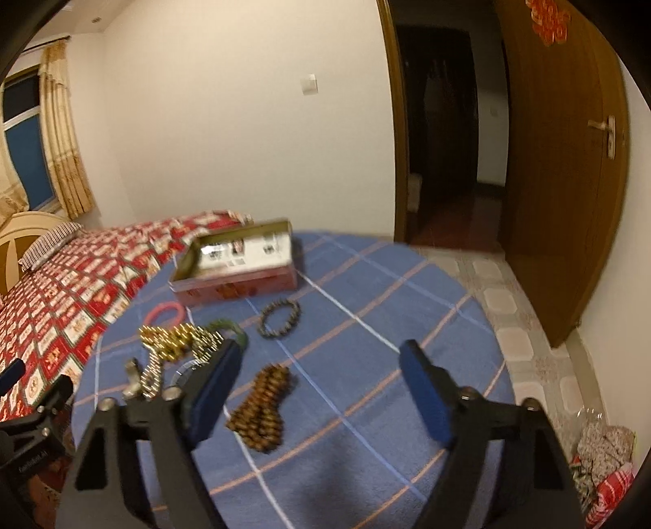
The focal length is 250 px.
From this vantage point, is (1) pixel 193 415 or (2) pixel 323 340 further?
(2) pixel 323 340

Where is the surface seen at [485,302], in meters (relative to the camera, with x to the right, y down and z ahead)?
(0.849, 0.123, 1.053)

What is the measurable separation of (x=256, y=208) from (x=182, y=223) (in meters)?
0.979

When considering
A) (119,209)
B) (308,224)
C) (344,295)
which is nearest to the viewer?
(344,295)

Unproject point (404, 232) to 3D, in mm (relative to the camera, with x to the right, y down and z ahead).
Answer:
(545, -282, 1485)

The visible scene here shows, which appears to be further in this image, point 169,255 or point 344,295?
point 169,255

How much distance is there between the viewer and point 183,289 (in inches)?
13.18

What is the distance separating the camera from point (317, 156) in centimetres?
131.6

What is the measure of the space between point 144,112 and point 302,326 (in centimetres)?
218.5

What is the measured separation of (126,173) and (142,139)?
0.449 metres

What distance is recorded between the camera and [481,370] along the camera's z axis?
196 mm

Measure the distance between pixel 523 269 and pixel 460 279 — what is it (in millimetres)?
421

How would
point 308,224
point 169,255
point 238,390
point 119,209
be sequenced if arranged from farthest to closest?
point 119,209 > point 308,224 > point 169,255 > point 238,390

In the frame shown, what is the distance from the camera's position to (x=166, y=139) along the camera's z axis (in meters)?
1.425

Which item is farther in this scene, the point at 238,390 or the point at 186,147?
the point at 186,147

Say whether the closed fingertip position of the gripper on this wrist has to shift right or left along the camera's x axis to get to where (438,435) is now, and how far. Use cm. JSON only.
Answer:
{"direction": "right", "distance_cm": 4.0}

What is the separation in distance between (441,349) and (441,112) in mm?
2911

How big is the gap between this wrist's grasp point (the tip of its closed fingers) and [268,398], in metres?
0.116

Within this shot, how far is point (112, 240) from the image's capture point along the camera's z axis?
0.772m

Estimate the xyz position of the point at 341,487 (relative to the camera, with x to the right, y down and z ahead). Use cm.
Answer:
(1.9, 16.2, 14.2)

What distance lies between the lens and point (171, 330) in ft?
0.978

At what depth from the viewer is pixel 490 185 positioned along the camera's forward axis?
93.52 inches

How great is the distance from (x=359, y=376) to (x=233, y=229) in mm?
351

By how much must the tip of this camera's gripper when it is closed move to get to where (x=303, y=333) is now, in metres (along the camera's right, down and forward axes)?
(-0.018, 0.029, 0.161)

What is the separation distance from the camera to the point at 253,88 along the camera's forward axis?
1.125 metres

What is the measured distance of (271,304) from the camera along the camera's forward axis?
1.086ft

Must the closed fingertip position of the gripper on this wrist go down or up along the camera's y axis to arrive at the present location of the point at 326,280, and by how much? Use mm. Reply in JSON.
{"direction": "up", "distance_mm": 32}
